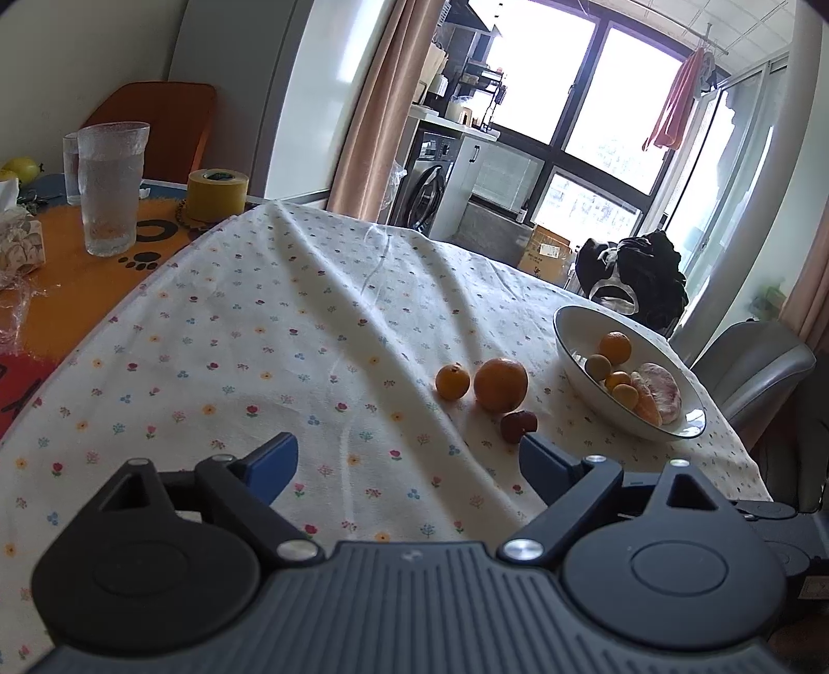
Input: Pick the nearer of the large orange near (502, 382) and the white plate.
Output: the large orange
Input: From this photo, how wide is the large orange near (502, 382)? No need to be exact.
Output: 0.04 m
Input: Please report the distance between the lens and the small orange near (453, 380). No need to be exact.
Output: 0.27 m
